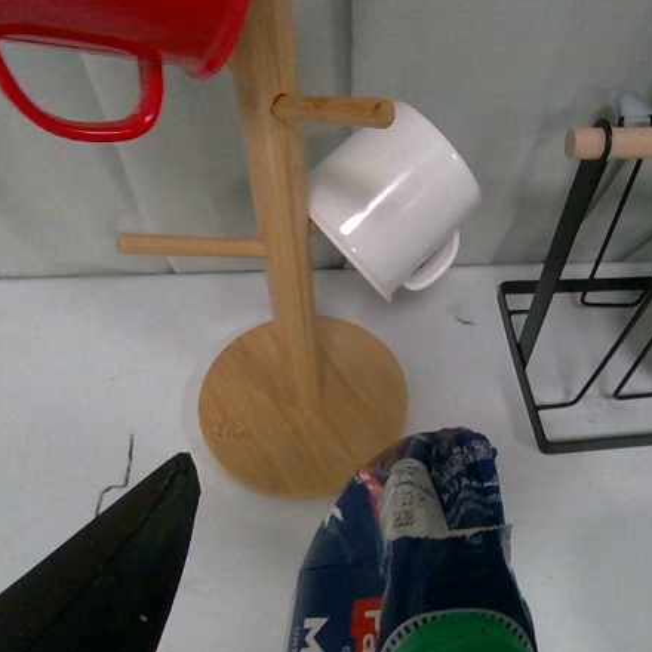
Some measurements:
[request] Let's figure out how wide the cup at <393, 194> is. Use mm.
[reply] 65 millimetres.
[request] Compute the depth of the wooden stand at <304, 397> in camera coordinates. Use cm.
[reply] 34.0 centimetres.
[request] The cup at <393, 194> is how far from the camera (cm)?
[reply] 25.1 centimetres.
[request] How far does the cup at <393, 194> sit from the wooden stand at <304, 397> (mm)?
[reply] 139 millimetres.
